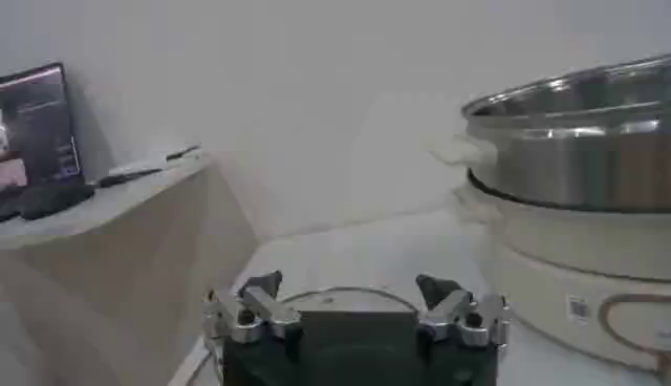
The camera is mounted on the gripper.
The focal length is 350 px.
### Could you estimate how far point (x=521, y=118) is from the camera?
[1] 0.276 m
[2] 0.120 m
[3] 0.419 m
[4] 0.182 m
1

### How far away does point (x=605, y=244) sit from the point where this was shot?
[1] 0.263 m
[2] 0.491 m
1

### What depth does the camera see point (x=574, y=109) at?
[1] 0.443 m
[2] 0.945 m
1

